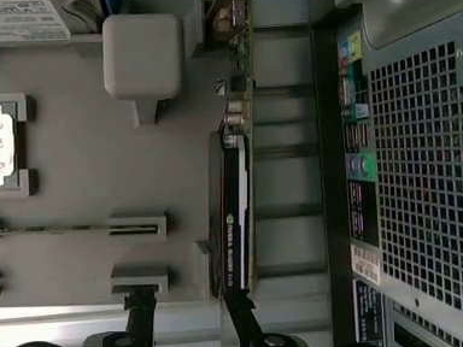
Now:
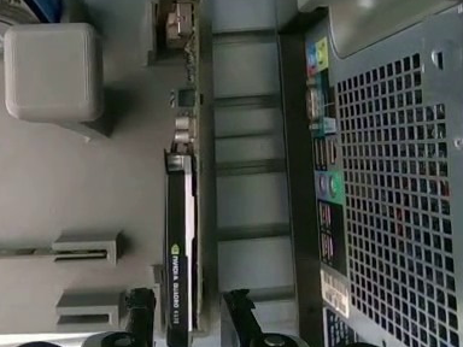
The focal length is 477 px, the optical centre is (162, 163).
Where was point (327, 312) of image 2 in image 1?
[357, 284]
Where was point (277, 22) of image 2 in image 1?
[311, 18]
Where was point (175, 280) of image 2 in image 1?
[229, 246]
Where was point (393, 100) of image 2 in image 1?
[428, 83]
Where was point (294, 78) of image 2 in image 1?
[326, 70]
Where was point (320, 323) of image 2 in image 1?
[350, 294]
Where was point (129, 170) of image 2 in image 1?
[174, 154]
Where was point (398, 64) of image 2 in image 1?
[432, 51]
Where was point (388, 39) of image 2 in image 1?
[423, 30]
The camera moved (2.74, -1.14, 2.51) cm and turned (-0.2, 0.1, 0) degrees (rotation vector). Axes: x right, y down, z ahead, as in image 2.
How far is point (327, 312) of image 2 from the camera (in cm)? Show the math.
Match in image 1: (357, 284)
Lens distortion: small
Without the rotation = (357, 284) rotated by (0.2, -0.1, 0) degrees = (356, 282)
Disparity in y = 282 − 312 = -30 px
Pixels from centre = 282 − 163 = 119 px
Depth = (focal length × move down − pixels from centre × move ahead) ÷ disparity = (477 × (-1.14) − 119 × 2.51) ÷ (-30) = (-543.78 − 298.69) ÷ (-30) = -842.47 ÷ (-30) = 28.1 cm
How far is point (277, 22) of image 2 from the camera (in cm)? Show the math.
Match in image 1: (311, 18)
Lens distortion: small
Without the rotation = (311, 18) rotated by (0.2, -0.1, 0) degrees = (310, 16)
Disparity in x = 310 − 277 = 33 px
Pixels from centre = 310 − 162 = 148 px
Depth = (focal length × move right − pixels from centre × move ahead) ÷ disparity = (477 × 2.74 − 148 × 2.51) ÷ 33 = (1306.98 − 371.48) ÷ 33 = 935.5 ÷ 33 = 28.3 cm
